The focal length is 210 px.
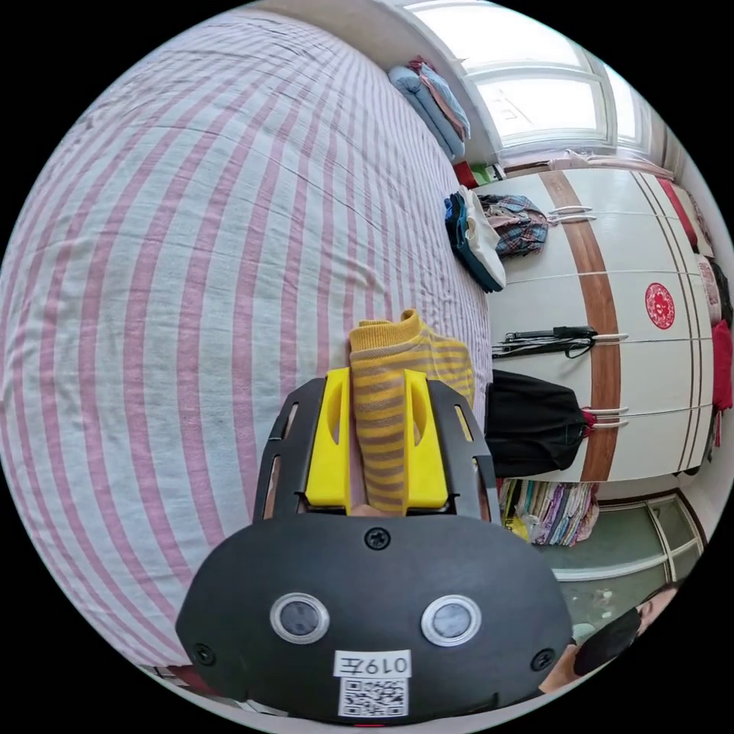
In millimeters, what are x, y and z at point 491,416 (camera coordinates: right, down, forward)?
(837, 318, 1324)

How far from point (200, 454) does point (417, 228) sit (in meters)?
0.516

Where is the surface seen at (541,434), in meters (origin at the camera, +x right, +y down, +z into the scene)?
(1.187, 0.445, 1.160)

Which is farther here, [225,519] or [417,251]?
[417,251]

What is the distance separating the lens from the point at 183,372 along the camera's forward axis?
0.110m

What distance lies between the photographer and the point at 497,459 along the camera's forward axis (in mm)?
1293

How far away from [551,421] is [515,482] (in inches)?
30.44

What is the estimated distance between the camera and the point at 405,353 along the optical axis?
0.762 feet

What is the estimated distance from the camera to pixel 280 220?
165 mm

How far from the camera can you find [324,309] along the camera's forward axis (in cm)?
20.7

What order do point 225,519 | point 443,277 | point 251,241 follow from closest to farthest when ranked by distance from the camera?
point 225,519 < point 251,241 < point 443,277

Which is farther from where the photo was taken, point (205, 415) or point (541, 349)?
point (541, 349)

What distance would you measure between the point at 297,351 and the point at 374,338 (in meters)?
0.078

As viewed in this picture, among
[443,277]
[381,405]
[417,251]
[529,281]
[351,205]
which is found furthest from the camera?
[529,281]

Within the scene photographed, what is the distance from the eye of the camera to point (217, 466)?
12.2 cm

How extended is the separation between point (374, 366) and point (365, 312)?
8.4cm

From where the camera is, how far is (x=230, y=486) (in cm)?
12.7

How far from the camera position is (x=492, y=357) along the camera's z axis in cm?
153.3

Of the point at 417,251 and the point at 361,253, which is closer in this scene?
the point at 361,253

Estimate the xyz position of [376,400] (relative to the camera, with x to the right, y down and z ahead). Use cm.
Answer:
(0.6, 2.9, 20.9)

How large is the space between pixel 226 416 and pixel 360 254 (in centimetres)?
23.6

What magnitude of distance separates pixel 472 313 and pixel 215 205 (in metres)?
0.729

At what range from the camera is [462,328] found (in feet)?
1.851
